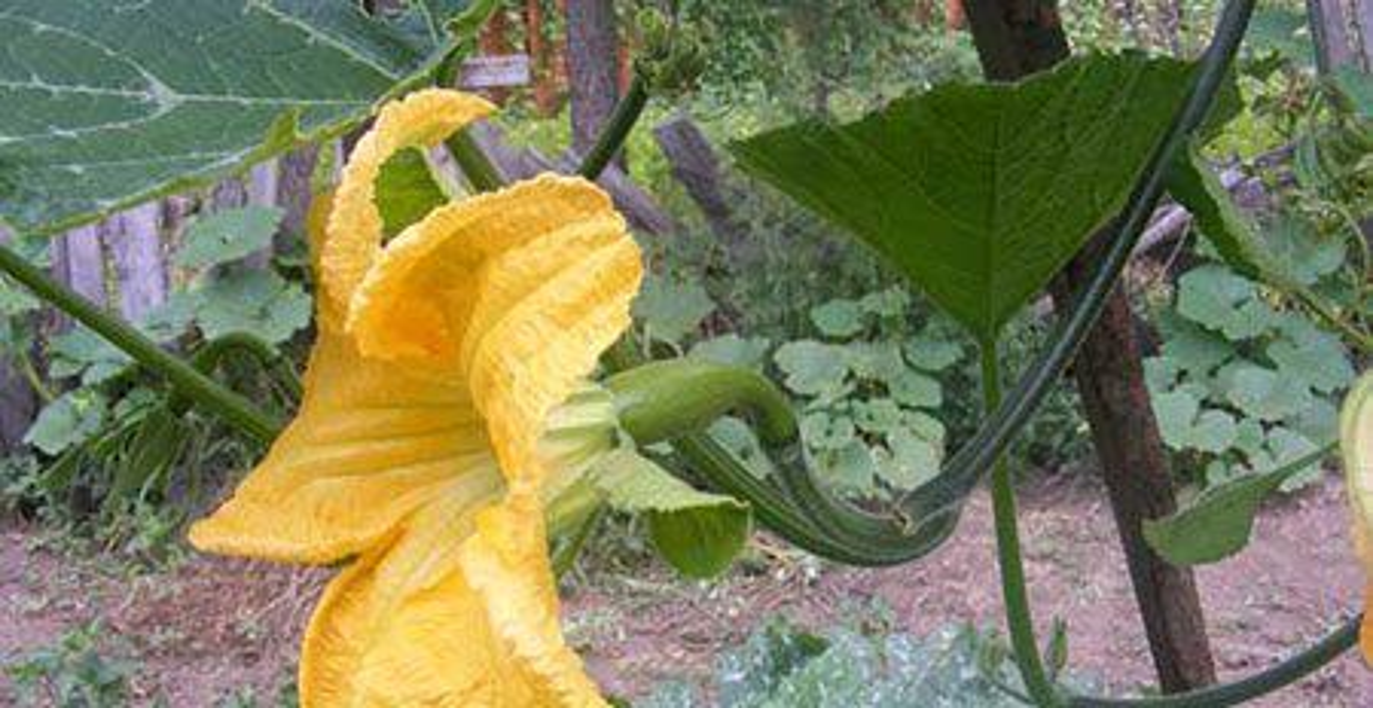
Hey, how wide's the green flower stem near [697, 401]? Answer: 0.02 m
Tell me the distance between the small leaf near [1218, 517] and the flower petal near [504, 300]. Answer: 0.52 m
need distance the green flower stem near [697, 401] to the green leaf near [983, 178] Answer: 0.25 m
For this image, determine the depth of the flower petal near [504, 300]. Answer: 1.02 m
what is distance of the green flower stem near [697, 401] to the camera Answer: 1.10 m
